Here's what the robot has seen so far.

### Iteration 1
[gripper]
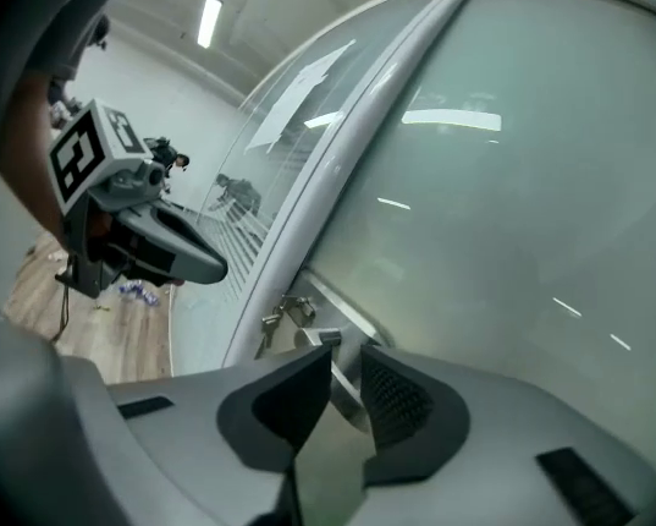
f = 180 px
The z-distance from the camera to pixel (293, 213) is 261 mm.
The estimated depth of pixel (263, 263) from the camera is 279 mm.

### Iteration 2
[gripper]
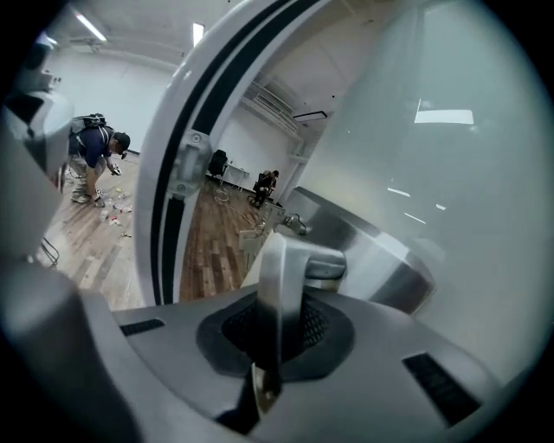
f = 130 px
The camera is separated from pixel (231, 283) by 1185 mm.
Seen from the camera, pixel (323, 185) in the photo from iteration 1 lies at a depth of 254 mm.
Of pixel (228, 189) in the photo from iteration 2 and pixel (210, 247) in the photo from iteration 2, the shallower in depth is pixel (210, 247) in the photo from iteration 2.
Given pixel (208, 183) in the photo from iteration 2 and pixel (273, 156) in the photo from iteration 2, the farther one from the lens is pixel (273, 156) in the photo from iteration 2.
